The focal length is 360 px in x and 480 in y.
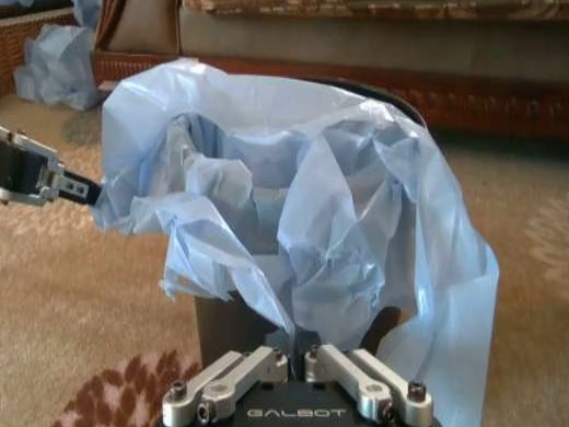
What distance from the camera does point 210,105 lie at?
0.279 m

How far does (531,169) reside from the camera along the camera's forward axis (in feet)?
2.801

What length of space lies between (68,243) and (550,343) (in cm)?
77.5

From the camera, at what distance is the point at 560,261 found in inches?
24.73

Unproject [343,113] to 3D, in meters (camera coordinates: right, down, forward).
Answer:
(0.039, -0.050, 0.242)

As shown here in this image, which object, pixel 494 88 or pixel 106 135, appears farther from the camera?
pixel 494 88

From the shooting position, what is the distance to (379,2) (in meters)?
0.684

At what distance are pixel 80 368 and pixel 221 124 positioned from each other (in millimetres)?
342

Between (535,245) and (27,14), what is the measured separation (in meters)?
1.571

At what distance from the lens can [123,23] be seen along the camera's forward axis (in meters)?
0.898

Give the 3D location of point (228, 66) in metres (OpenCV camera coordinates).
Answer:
(-0.139, -0.271, 0.876)

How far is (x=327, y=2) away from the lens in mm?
708

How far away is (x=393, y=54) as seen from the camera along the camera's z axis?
79.6 centimetres

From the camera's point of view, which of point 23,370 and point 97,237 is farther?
point 97,237

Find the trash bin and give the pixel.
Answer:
(230, 329)

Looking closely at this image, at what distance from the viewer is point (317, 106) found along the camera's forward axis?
0.259m

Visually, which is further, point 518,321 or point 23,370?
point 518,321

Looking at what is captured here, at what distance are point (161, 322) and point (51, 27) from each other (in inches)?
43.28
